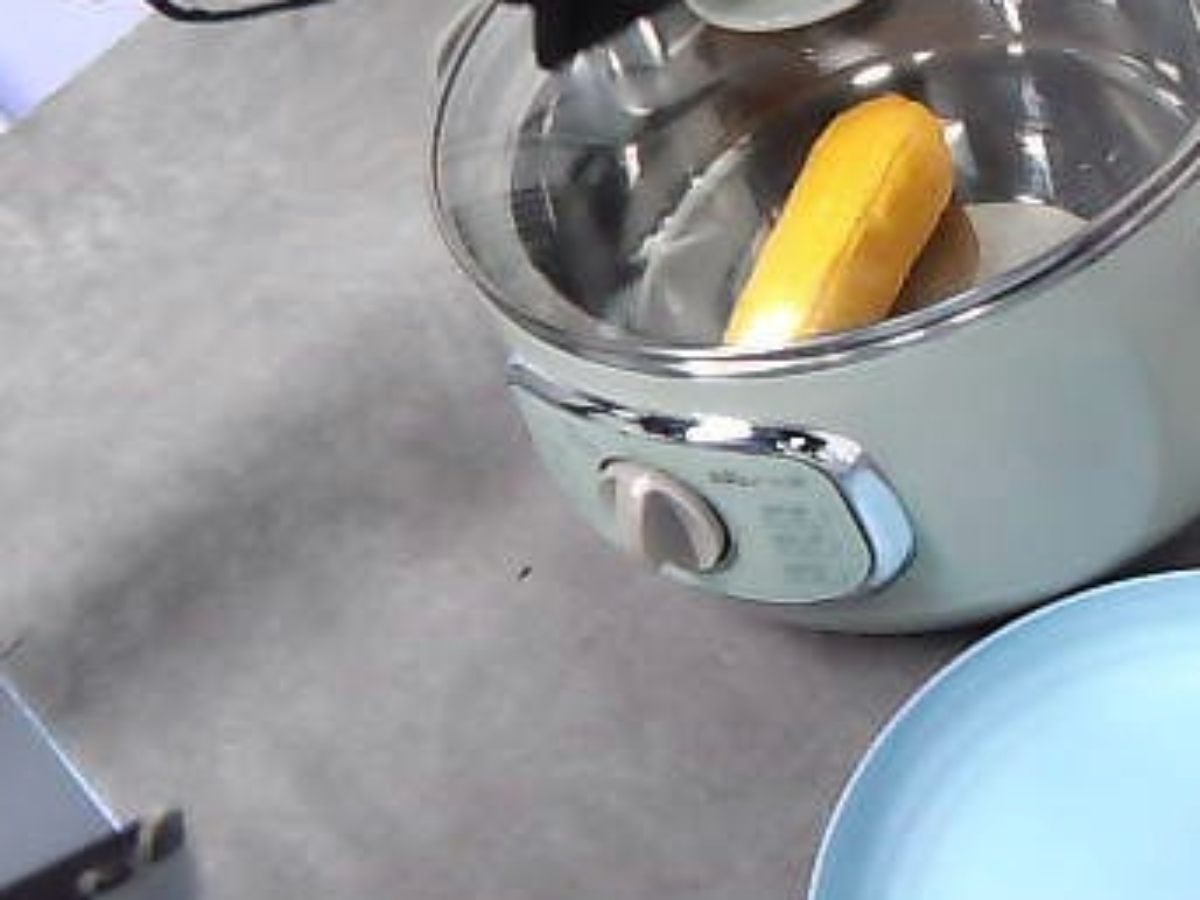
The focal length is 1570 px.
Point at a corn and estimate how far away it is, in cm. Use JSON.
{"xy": [834, 225], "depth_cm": 46.6}
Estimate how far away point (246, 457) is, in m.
0.62
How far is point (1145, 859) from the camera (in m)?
0.41
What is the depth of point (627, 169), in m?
0.50
